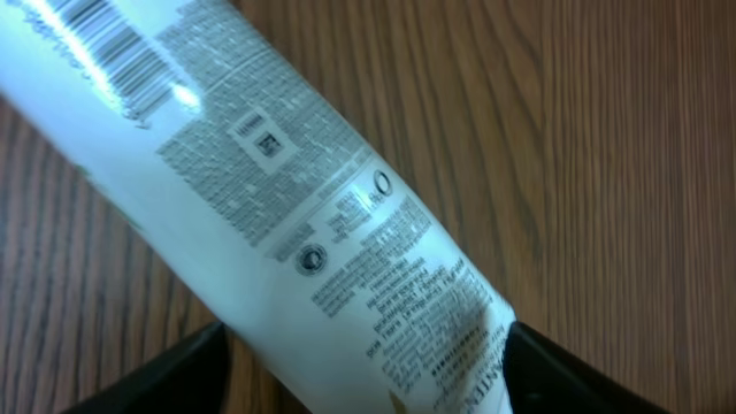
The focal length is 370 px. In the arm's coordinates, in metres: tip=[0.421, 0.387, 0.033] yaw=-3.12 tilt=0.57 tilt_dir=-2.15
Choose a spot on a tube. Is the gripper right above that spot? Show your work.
Tube: pixel (336, 332)
Where the gripper would land: (363, 342)
Error right in the picture ~ -0.009 m
Error up in the picture ~ 0.004 m
Picture right, in the arm's axes = (cos(yaw), sin(yaw)) = (cos(-3.12), sin(-3.12)) = (-1.000, -0.022)
Picture up, in the arm's axes = (-sin(yaw), cos(yaw)) = (0.022, -1.000)
Move = error right * picture right + error up * picture up = -0.009 * (-1.000, -0.022) + 0.004 * (0.022, -1.000) = (0.009, -0.004) m
New position = tip + move = (0.421, 0.387) + (0.009, -0.004) = (0.430, 0.383) m
Distance to move = sqrt(0.009**2 + (-0.004)**2) = 0.010 m
Lined up (within 0.02 m)? 0.010 < 0.02, so yes
